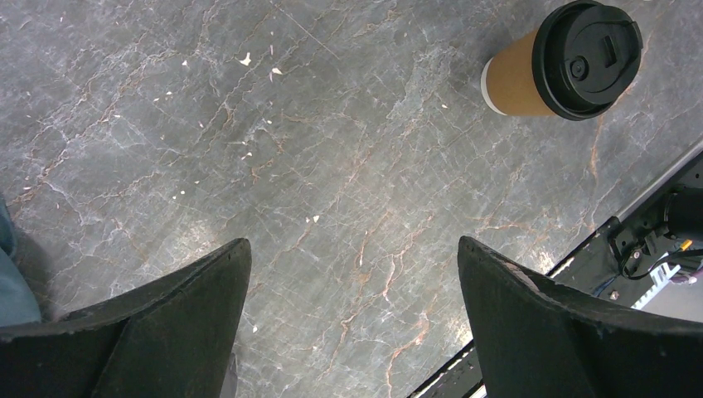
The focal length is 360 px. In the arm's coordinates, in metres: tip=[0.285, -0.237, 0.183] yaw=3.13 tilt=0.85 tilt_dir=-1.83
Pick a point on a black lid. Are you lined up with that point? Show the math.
Black lid: at (588, 56)
Where the gripper would land if it went straight down: (300, 209)
Error right in the picture ≈ 0.199 m
Error up in the picture ≈ 0.115 m
Picture right, in the arm's axes = (cos(yaw), sin(yaw)) = (cos(3.13), sin(3.13)) = (-1.000, 0.012)
Picture up, in the arm's axes = (-sin(yaw), cos(yaw)) = (-0.012, -1.000)
Move = error right × picture right + error up × picture up = 0.199 × (-1.000, 0.012) + 0.115 × (-0.012, -1.000) = (-0.200, -0.113) m
Target = tip + move = (0.285, -0.237) + (-0.200, -0.113) = (0.085, -0.350) m
Distance to move = √((-0.200)² + (-0.113)²) = 0.230 m
Lined up (within 0.02 m)? 0.230 ≥ 0.02, so no
